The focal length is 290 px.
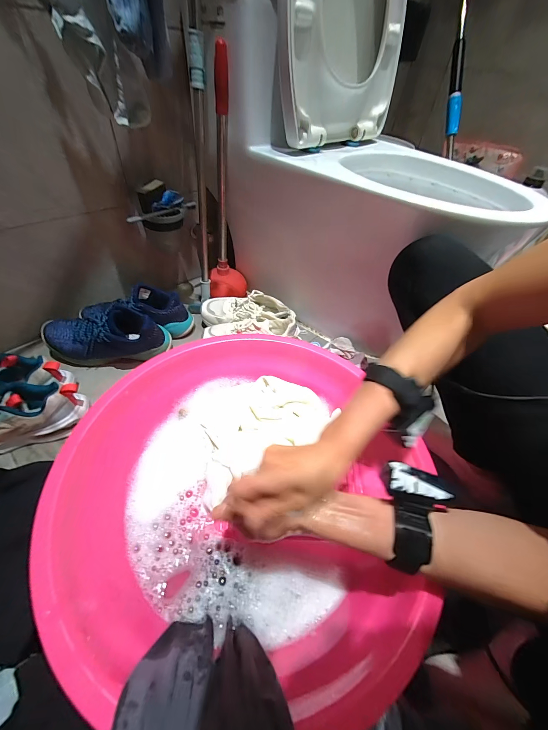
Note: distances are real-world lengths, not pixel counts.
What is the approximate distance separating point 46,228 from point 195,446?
0.557 meters

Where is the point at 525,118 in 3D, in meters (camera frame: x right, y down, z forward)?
(0.848, -0.835, 0.951)

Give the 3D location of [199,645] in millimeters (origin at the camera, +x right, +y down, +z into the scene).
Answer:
(-80, 299, 320)

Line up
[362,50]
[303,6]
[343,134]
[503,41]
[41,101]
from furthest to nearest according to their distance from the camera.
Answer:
[503,41] > [362,50] > [343,134] > [41,101] > [303,6]

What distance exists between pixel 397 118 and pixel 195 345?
4.193 feet

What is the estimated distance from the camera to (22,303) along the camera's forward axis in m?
0.668

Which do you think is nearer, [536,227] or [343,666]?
[343,666]

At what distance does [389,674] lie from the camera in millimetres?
269

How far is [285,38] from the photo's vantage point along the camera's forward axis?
486mm

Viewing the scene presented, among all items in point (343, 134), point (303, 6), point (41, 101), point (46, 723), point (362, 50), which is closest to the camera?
point (46, 723)

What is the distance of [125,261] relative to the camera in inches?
29.42

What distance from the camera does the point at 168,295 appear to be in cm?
75.4

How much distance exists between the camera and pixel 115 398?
1.472ft

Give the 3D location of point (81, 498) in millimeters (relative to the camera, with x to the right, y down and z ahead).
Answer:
(-249, 171, 378)

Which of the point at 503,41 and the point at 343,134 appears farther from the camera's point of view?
the point at 503,41

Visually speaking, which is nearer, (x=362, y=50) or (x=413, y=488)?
(x=413, y=488)

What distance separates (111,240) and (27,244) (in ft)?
0.543

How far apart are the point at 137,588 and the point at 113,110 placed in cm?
72.9

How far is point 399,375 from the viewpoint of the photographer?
327 mm

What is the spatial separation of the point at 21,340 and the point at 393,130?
4.944ft

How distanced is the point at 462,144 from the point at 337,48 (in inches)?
25.04

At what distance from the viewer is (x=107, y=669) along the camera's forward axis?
0.273 meters

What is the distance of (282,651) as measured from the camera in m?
0.355
